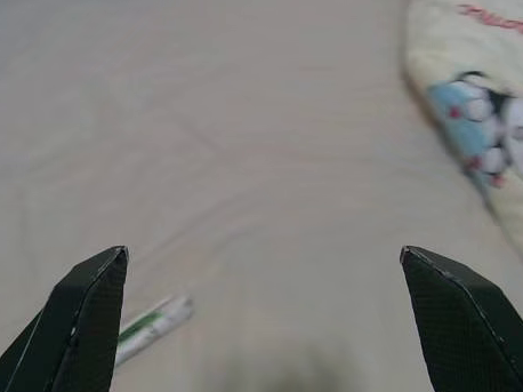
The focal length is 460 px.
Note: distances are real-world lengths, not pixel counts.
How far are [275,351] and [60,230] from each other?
10.90 inches

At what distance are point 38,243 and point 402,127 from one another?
0.43 meters

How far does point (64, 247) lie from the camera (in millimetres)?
485

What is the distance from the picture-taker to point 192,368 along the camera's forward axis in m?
0.39

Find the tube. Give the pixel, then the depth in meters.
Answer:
(151, 327), 0.411 meters

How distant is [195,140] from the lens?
0.57 m

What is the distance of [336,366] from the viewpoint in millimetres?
382

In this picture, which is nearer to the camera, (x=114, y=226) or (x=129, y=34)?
(x=114, y=226)

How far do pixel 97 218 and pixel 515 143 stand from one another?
42.6cm

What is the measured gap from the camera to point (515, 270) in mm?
432

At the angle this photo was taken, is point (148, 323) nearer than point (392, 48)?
Yes

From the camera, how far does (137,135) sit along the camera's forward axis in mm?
589

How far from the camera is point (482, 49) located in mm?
539

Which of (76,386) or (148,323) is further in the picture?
(148,323)

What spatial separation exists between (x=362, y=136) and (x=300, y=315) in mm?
237

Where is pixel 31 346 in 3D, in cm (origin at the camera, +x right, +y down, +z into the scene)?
(-3.7, 2.4, 7.1)

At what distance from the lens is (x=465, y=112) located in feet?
1.56

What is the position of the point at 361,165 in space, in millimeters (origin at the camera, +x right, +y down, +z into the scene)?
(110, -34, 522)
